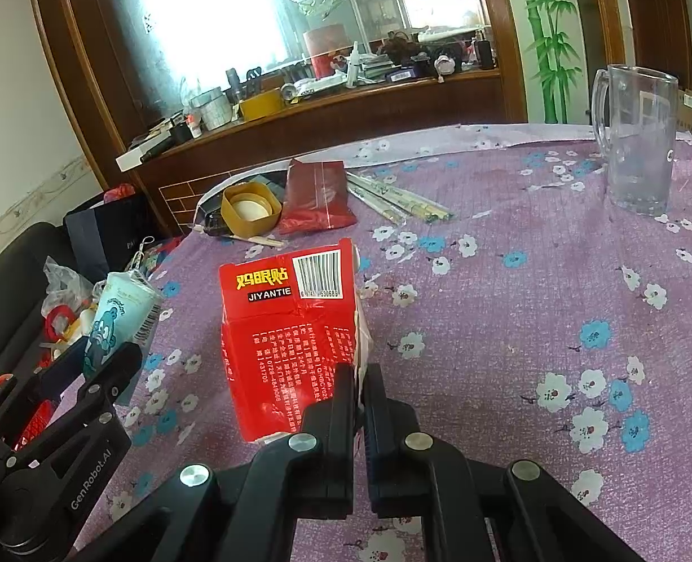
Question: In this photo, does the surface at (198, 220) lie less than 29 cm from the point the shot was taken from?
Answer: No

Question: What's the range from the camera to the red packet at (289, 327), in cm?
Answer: Approx. 13.6 cm

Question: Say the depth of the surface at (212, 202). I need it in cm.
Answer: Approx. 48.9 cm

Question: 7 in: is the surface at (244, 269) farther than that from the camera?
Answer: No

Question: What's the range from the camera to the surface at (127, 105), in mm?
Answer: Approx. 974 mm

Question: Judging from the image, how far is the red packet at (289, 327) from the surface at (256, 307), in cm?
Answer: Approx. 1.6 cm

